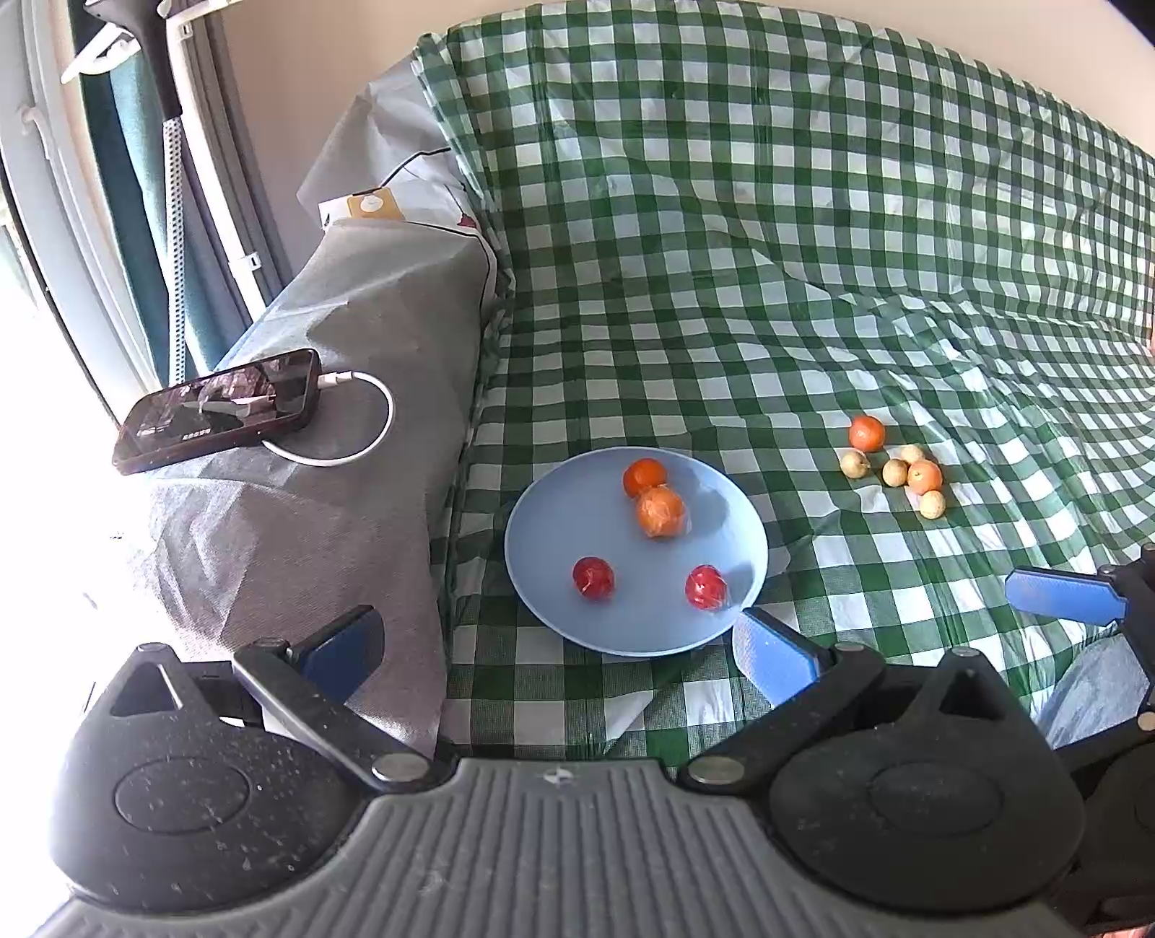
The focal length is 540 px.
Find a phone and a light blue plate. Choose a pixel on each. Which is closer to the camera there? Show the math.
Phone: at (266, 398), depth ≈ 29.6 cm
Light blue plate: at (575, 512), depth ≈ 42.7 cm
Depths: 29.6 < 42.7
Answer: phone
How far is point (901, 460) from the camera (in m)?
0.431
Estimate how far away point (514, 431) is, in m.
0.516
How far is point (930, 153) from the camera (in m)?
0.543
